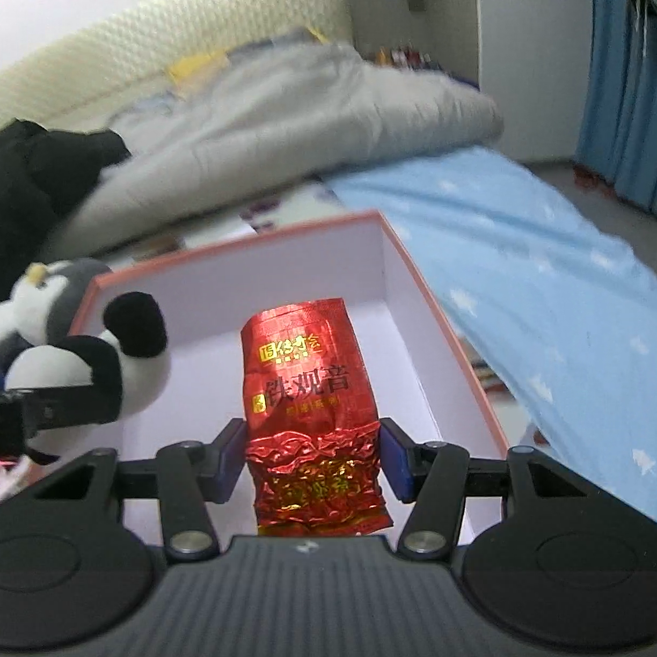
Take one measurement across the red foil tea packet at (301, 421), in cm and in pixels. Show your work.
Actual size ≈ 4.8 cm
Opposite edges: (247, 429), (377, 412)
Apparent size = √((377 - 247)² + (429 - 412)²) = 131 px
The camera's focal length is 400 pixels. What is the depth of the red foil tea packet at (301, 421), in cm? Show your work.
Depth = focal length × actual size / apparent size = 400 × 4.8 / 131 = 14.7 cm
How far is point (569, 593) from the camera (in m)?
0.038
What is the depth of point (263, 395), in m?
0.146
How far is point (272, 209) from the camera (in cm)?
63.9
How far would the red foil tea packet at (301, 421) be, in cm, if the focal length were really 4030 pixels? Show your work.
Depth = focal length × actual size / apparent size = 4030 × 4.8 / 131 = 147.7 cm
